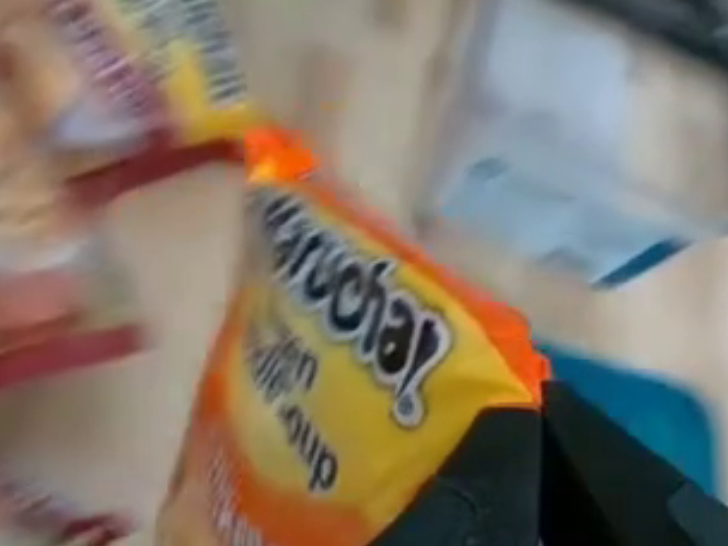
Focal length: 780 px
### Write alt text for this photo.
A dark gripper holds a yellow and orange Maruchan packet above a light surface with blurry items around it.

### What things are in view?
A packet held by a black gripper, other blurry packages on the left, a pale blue and white object, and a blue item on a light surface.

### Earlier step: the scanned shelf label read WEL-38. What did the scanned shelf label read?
The scanned shelf label read WEL-38.

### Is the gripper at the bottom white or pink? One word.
Black

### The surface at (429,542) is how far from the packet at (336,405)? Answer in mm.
I'd say 56 millimetres.

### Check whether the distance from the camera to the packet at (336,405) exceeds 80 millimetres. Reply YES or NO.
YES.

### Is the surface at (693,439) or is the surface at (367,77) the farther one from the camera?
It would be the surface at (367,77).

